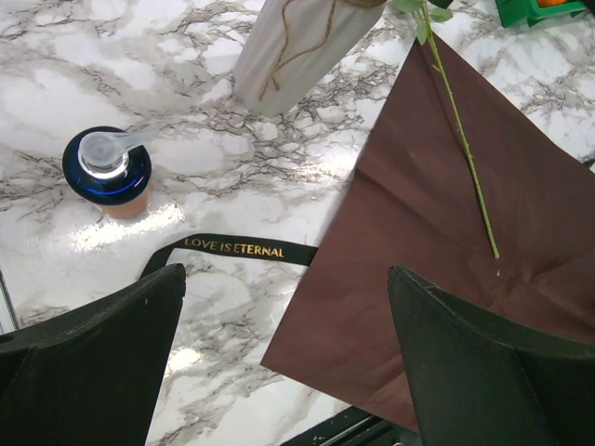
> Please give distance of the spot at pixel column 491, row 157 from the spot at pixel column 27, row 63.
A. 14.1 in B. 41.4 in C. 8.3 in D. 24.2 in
D
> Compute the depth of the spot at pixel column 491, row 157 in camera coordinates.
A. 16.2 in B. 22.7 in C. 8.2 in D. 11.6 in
B
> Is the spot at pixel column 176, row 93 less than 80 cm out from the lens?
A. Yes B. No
A
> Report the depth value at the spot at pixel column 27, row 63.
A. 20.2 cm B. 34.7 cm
B
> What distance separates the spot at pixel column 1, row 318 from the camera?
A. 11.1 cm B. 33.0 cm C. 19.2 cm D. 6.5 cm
B
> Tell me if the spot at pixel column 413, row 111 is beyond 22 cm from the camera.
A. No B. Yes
B
